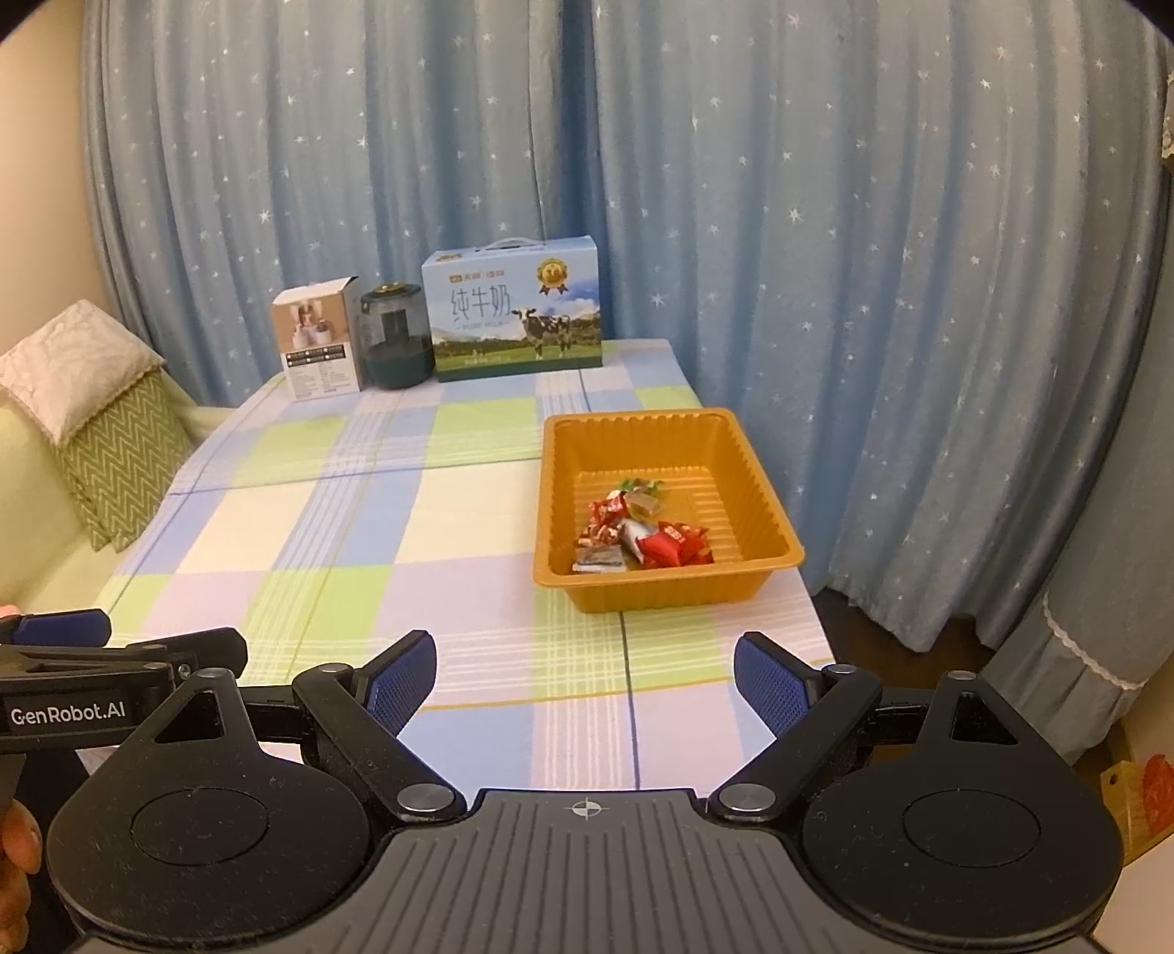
Q: Judging by the image, how wide do you think the orange tray is?
A: I'd say 21.5 centimeters.
Q: At what distance from the camera does the orange tray appear?
A: 60.9 centimeters.
Q: What's the range from the camera to the green cushion at (119, 465)?
A: It's 105.0 centimeters away.
